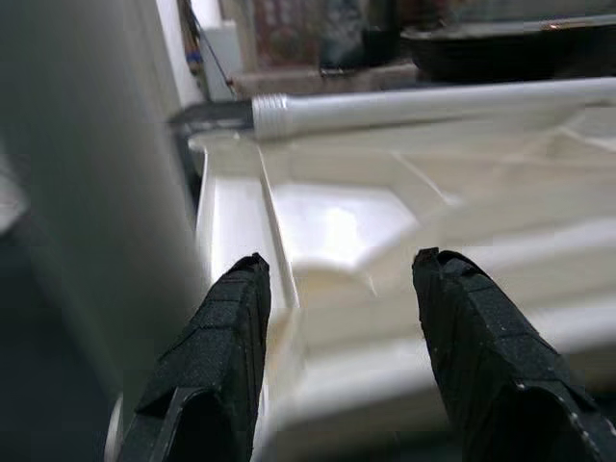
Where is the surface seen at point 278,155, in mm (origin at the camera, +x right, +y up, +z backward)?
(-27, 67, -355)

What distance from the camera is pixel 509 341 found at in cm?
6.5

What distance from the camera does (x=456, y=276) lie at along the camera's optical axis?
83mm

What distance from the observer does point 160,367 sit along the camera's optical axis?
0.063 m

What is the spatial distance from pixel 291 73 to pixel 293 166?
0.771m

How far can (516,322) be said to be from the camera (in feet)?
0.225

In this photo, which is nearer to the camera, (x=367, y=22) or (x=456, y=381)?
(x=456, y=381)

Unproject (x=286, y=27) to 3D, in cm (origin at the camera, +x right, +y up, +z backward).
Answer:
(-5.5, 52.3, -100.0)

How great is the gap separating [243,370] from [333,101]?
33.4cm

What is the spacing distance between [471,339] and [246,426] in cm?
4.4

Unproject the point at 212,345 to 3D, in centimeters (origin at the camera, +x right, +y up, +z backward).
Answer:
(-1.6, -2.0, -6.6)

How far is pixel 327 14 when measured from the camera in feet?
3.198

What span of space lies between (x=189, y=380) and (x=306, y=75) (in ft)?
3.427

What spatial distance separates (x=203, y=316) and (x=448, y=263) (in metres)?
0.056

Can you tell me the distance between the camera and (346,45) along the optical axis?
0.987 m

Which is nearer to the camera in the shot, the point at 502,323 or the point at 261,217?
the point at 502,323

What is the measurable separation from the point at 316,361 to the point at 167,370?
8.2 cm

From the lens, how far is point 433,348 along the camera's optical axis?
3.62 inches

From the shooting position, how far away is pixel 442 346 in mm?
85

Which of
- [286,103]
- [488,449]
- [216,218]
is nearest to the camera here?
[488,449]

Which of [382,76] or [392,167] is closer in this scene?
[392,167]

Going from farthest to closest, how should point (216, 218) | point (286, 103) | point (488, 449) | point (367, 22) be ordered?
point (367, 22) → point (286, 103) → point (216, 218) → point (488, 449)

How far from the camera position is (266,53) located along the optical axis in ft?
3.382
